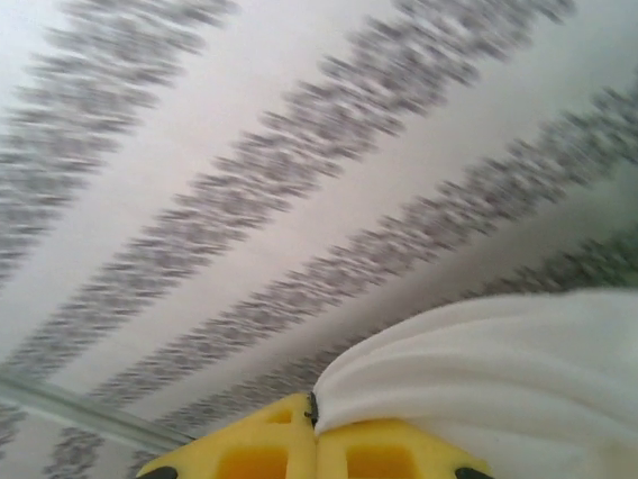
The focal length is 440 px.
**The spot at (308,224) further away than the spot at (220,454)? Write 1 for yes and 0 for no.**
1

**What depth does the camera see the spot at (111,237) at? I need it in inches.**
It's about 17.1 inches away.

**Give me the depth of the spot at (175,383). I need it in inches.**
The depth is 26.5 inches.

